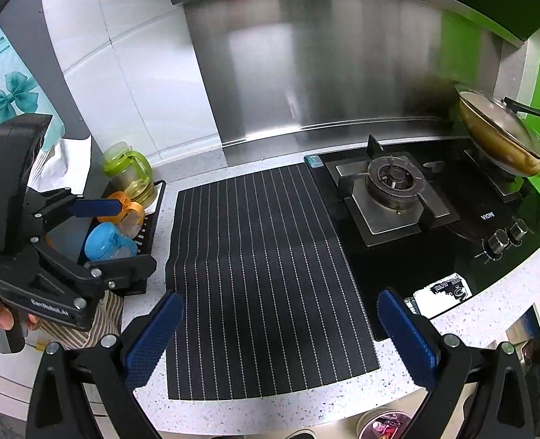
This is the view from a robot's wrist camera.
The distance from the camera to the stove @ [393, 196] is 36.9 cm.
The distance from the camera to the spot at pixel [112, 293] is 34.3 cm.
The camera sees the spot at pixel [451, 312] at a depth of 25.7 cm.
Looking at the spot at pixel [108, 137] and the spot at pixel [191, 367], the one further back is the spot at pixel [108, 137].
